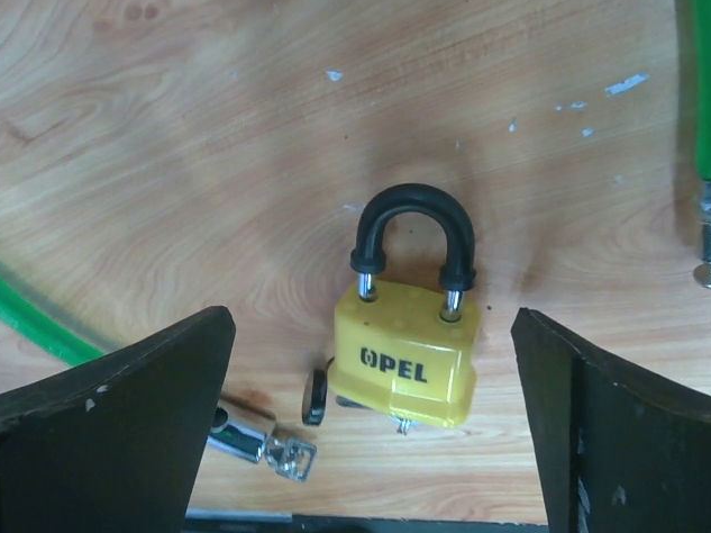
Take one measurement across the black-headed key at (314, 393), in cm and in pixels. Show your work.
Real span ~ 2.4 cm
Edges: (312, 426), (317, 369)
Span in the image = sqrt((317 - 312)**2 + (426 - 369)**2) = 57 px
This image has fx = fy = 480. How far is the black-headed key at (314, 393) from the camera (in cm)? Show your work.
Distance = focal length * real span / span in the image = 480 * 2.4 / 57 = 20.2 cm
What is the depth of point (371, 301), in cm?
15.2
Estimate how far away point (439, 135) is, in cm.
12.8
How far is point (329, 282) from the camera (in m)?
0.171
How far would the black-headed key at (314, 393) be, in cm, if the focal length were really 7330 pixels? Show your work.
Distance = focal length * real span / span in the image = 7330 * 2.4 / 57 = 308.6 cm
